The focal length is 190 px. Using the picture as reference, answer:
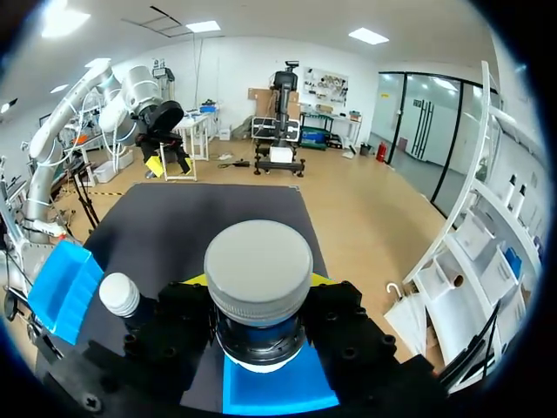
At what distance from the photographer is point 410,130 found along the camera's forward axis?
2694mm

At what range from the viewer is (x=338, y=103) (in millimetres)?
3727

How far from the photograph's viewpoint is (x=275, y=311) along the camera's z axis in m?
0.064

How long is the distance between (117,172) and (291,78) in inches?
117.46

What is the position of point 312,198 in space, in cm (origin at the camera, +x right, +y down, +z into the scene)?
(52.4, -5.5, 212.5)

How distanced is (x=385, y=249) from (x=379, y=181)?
5.389ft

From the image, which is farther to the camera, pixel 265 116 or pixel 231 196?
pixel 265 116

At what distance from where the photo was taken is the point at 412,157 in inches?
108.13

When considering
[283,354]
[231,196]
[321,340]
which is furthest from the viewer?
[231,196]

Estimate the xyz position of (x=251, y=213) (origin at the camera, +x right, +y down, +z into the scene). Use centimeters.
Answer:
(-4.8, 3.0, 54.2)

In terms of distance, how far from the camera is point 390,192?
2.409 meters

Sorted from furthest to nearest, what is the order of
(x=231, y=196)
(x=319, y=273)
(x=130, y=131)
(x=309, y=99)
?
1. (x=309, y=99)
2. (x=231, y=196)
3. (x=130, y=131)
4. (x=319, y=273)

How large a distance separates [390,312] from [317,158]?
283.3 centimetres

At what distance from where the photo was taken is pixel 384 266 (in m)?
1.297

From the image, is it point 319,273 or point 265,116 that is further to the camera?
point 265,116

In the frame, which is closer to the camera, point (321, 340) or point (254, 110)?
point (321, 340)

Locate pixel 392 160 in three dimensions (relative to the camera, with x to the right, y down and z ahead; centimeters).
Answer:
(280.4, -96.7, 337.4)

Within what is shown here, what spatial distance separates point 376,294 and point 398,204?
65.06 inches

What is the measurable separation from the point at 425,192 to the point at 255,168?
309.3cm

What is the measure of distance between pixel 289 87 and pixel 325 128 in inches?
85.16

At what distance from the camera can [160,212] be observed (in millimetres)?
503

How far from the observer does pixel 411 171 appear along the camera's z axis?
2.829 meters

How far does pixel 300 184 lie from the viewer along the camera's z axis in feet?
7.846
